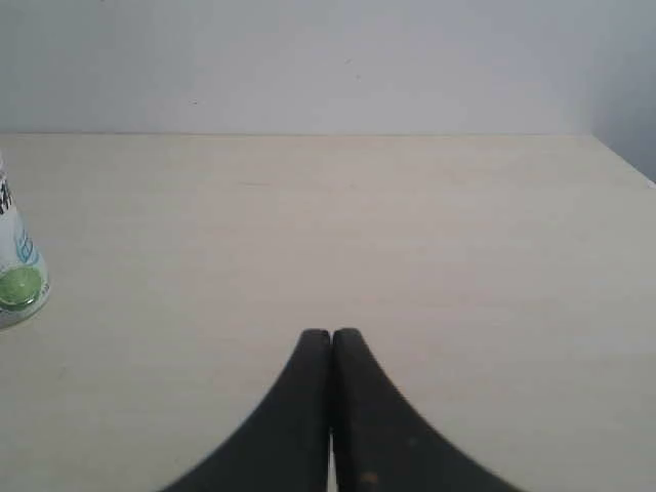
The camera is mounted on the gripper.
Is the bottle at [24, 271] less than 0.2 meters away from the gripper tips or not? (Y/N)
N
